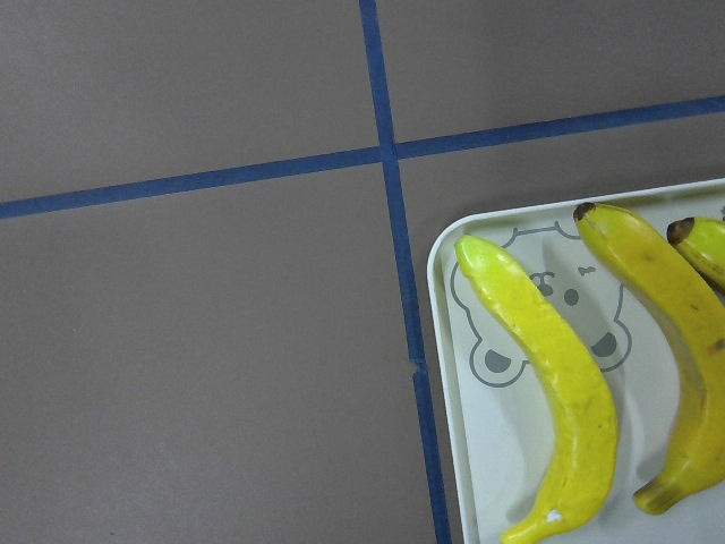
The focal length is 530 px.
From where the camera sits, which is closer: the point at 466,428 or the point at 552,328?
the point at 552,328

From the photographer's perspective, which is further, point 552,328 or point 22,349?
point 22,349

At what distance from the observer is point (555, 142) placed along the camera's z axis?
326mm

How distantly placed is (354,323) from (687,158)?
9.12 inches

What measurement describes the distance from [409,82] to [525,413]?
221 mm

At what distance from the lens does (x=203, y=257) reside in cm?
33.2

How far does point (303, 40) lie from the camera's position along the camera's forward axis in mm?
320

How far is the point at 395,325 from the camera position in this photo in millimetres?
335

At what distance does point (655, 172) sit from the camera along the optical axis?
327mm

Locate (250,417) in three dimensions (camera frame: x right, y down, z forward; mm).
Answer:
(-72, 92, 340)

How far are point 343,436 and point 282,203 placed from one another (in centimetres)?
15.4

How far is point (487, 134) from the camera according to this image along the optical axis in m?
0.325

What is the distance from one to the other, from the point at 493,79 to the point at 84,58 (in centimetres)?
25.1

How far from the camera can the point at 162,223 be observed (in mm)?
330

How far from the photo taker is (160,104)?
1.063 ft

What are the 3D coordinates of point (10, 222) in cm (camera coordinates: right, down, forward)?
(-22.1, -3.3, 33.0)

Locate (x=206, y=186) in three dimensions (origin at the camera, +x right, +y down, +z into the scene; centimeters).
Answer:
(-9.7, -5.5, 32.8)

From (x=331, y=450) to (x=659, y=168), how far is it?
27.3 centimetres

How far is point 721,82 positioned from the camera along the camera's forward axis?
322 mm

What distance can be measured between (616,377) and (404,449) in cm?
14.4

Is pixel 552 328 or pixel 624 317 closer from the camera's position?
pixel 552 328
